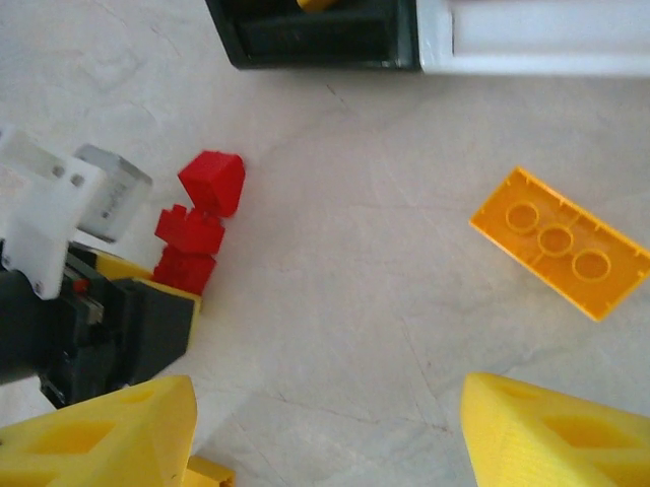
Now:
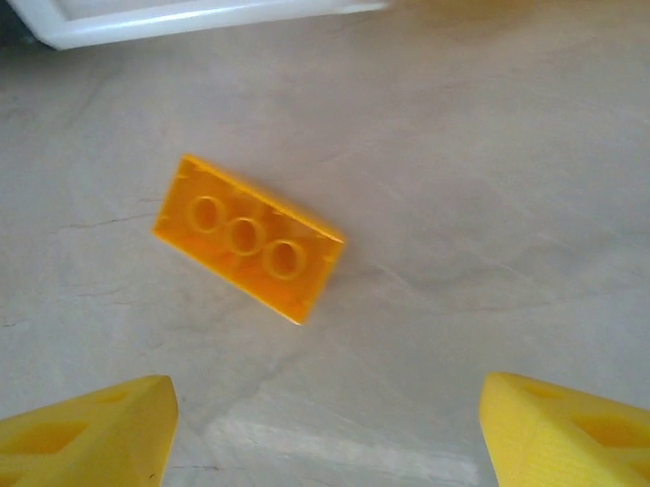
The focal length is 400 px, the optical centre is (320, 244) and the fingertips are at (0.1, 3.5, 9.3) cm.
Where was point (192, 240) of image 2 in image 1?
[504, 234]
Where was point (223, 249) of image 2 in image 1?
[531, 246]
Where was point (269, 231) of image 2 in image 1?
[579, 241]
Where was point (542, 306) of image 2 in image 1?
out of view
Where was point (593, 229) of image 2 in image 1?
out of view
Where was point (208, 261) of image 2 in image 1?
[516, 253]
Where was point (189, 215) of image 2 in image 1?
[507, 214]
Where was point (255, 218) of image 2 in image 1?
[569, 228]
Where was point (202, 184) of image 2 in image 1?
[525, 192]
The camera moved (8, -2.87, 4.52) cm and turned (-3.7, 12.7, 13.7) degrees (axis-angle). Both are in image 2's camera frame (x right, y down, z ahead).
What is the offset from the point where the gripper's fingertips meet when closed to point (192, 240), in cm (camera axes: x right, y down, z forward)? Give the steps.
Same point in image 1: (504, 234)
Lens distortion: small
Corrected for the turn = (504, 234) rotated by (3.7, -12.7, -13.7) degrees = (397, 179)
Parallax in x = 397 - 192 = 205 px
Pixels from centre = 397 - 320 = 77 px
Depth = (focal length × move right - pixels from centre × move ahead) / parallax = (400 × 8 - 77 × 4.52) / 205 = (3200 - 348.04) / 205 = 2851.96 / 205 = 13.9 cm
Right of the camera = (x - centre x) × depth / focal length = (192 - 320) × 13.9 / 400 = -4.4 cm
Down from the camera = (y - centre y) × depth / focal length = (240 - 244) × 13.9 / 400 = -0.1 cm
Offset = (right, down, depth) - fingertips = (-4.4, -0.1, 13.9) - (0.1, 3.5, 9.3) = (-4.5, -3.6, 4.6) cm
Between the fingers? no
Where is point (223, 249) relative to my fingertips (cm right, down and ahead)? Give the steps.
Same point in image 1: (531, 246)
Lens distortion: small
Corrected for the turn = (531, 246) rotated by (3.7, -12.7, -13.7) degrees = (422, 185)
Parallax in x = 422 - 223 = 199 px
Pixels from centre = 422 - 320 = 102 px
Depth = (focal length × move right - pixels from centre × move ahead) / parallax = (400 × 8 - 102 × 4.52) / 199 = (3200 - 461.04) / 199 = 2738.96 / 199 = 13.8 cm
Right of the camera = (x - centre x) × depth / focal length = (223 - 320) × 13.8 / 400 = -3.3 cm
Down from the camera = (y - centre y) × depth / focal length = (249 - 244) × 13.8 / 400 = 0.2 cm
Offset = (right, down, depth) - fingertips = (-3.3, 0.2, 13.8) - (0.1, 3.5, 9.3) = (-3.4, -3.3, 4.5) cm
Between the fingers? no
